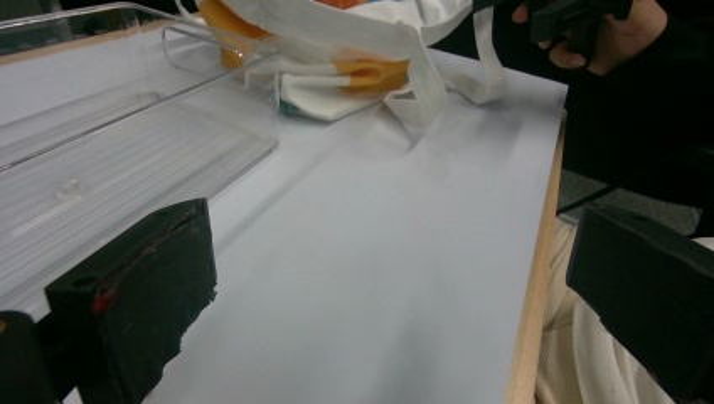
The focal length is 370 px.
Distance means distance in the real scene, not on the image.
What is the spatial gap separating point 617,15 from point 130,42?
15.64 inches

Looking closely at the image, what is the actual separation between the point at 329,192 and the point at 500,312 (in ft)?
0.454

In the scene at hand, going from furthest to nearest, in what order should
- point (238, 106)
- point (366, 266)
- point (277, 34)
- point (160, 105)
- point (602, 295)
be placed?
point (277, 34) → point (238, 106) → point (366, 266) → point (160, 105) → point (602, 295)

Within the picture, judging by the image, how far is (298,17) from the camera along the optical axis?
284 mm

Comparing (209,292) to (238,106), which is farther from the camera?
(238,106)

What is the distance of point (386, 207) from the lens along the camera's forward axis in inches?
10.37

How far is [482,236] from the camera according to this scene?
253 millimetres

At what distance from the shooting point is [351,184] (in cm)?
28.0

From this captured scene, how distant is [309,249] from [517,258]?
5.39 inches

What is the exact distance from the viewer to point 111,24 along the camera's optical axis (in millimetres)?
296

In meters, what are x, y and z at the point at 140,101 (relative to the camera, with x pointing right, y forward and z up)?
(-0.200, 0.335, 0.093)

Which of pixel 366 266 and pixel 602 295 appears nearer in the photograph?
pixel 602 295

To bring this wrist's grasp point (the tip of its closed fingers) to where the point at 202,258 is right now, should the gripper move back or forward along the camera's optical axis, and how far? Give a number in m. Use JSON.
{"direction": "back", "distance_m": 0.028}

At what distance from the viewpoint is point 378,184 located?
28.4 centimetres

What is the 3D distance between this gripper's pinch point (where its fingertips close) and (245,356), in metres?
0.107

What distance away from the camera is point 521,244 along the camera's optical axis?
9.86 inches

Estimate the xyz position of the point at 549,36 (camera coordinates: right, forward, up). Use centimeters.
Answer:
(15.1, 28.4, 13.0)

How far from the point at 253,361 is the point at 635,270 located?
0.156 m

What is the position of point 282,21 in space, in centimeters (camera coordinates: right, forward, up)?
(-5.9, 28.7, 14.3)

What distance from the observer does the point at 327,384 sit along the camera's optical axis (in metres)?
0.166

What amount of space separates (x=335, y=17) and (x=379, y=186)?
0.138 m

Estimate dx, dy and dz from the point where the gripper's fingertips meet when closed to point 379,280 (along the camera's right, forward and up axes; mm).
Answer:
(4, 101, -38)

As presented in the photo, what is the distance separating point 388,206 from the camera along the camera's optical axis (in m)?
0.266

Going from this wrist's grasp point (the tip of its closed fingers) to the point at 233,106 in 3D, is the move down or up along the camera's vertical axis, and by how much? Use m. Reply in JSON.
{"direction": "up", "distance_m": 0.070}

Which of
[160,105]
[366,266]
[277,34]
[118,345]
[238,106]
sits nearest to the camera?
[118,345]

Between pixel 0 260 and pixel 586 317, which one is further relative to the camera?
pixel 586 317
